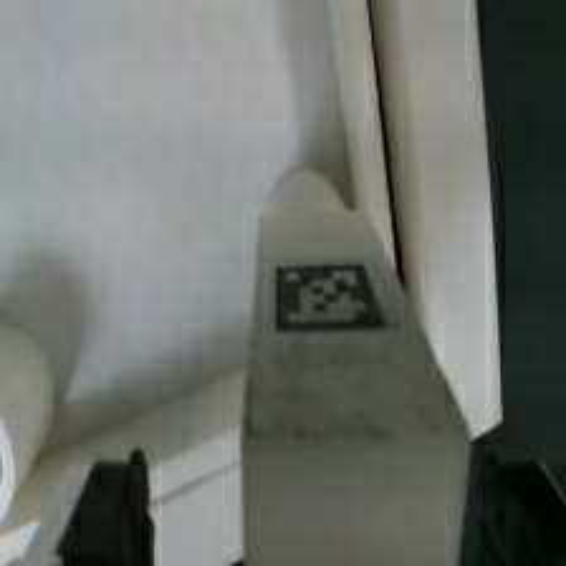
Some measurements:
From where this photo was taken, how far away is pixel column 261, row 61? 12.5 centimetres
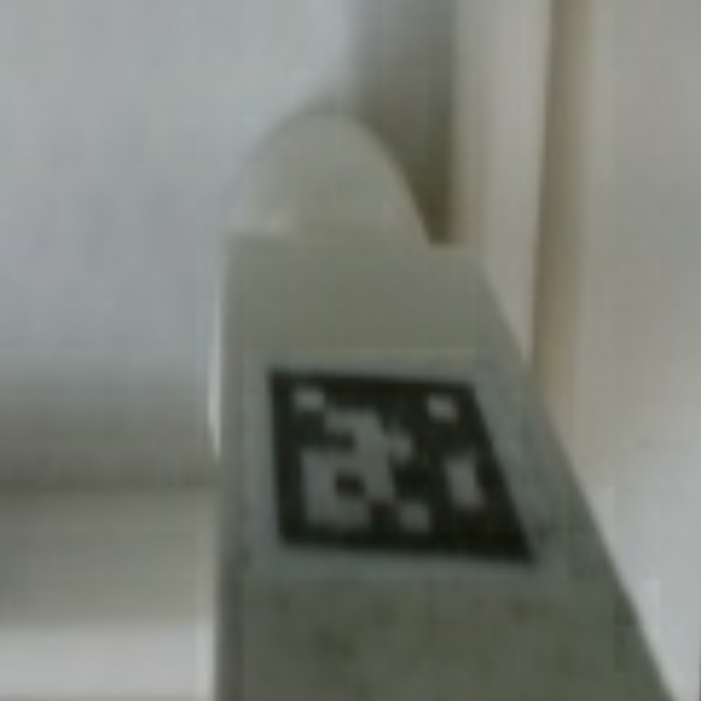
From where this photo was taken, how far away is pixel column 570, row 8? 11.1 centimetres
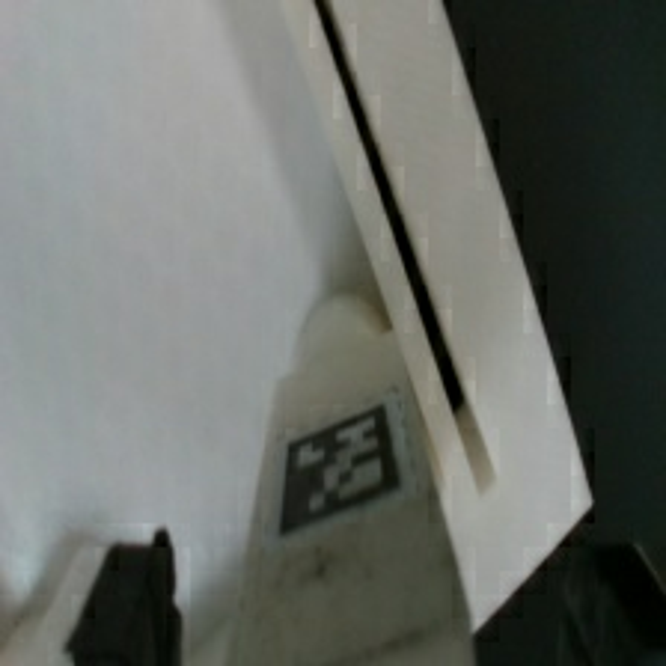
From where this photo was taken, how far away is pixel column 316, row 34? 10.0 centimetres
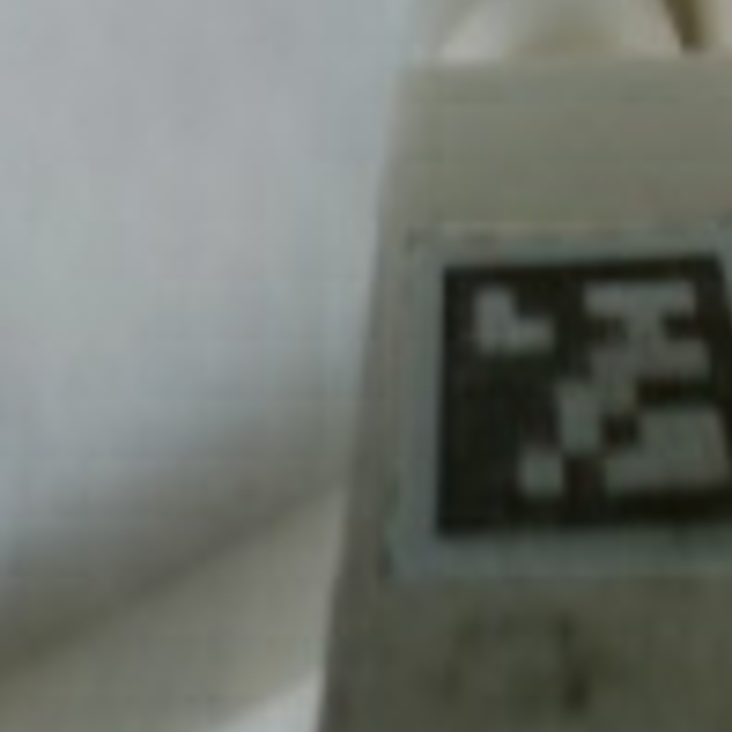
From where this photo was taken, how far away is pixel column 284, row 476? 15.0 centimetres
